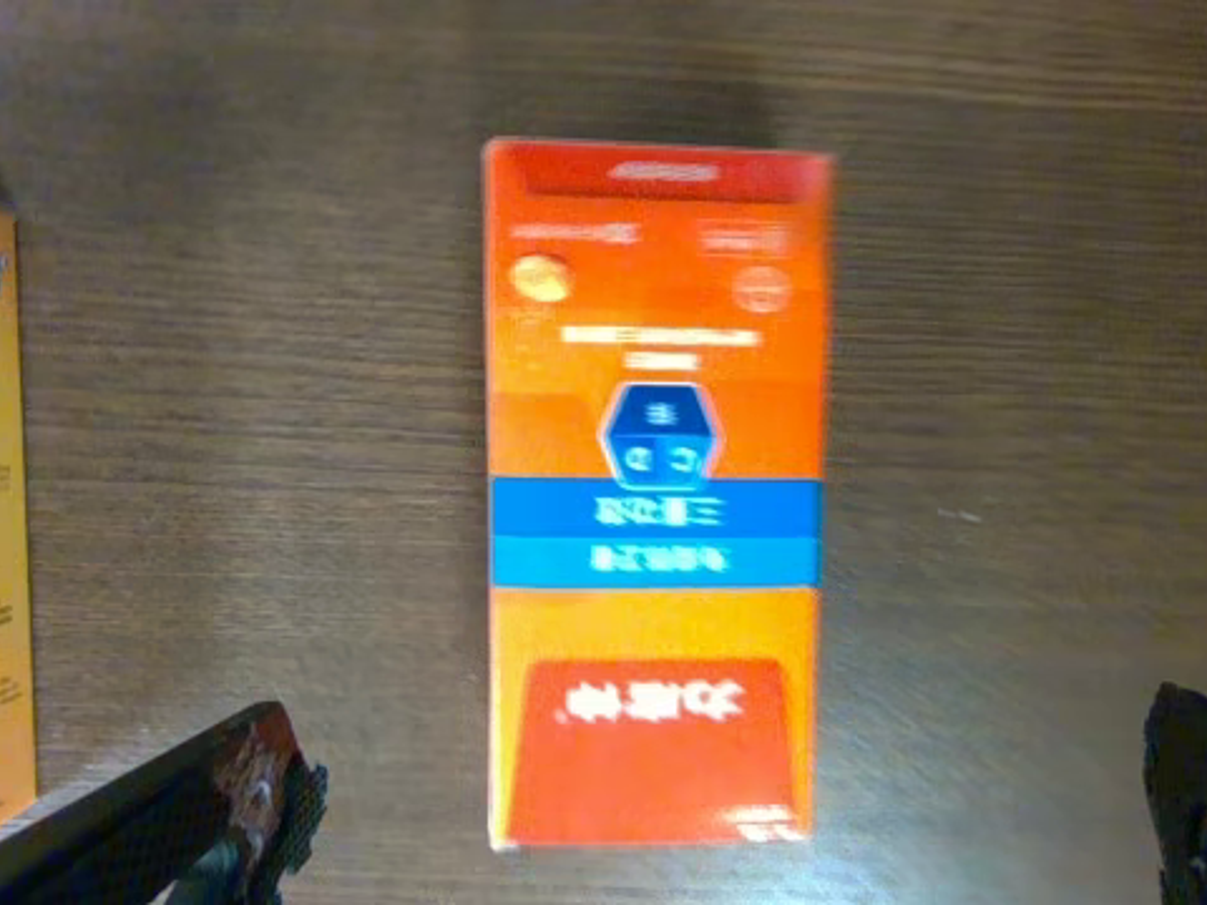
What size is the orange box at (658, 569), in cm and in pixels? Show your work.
Physical size ≈ 14.5 cm
Edge pixels: (658, 147), (658, 843)
Size in the image = 843 - 147 = 696 px
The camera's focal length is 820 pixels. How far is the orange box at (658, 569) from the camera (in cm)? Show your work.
Distance from the camera = focal length × physical size / size in the image = 820 × 14.5 / 696 = 17.1 cm
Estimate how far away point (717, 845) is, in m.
0.211
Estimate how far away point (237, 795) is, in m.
0.076
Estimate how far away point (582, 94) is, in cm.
19.7
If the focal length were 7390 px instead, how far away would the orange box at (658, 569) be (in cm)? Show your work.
Distance from the camera = focal length × physical size / size in the image = 7390 × 14.5 / 696 = 154.0 cm
